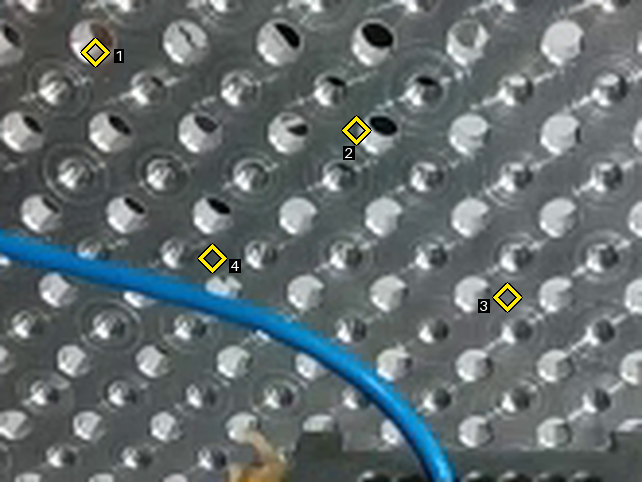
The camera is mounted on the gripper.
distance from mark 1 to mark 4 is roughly 0.053 m
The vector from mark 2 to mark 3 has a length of 0.054 m.
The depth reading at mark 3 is 0.275 m.
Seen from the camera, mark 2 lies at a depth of 0.263 m.
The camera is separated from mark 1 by 0.266 m.
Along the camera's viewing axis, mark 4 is 0.284 m out.
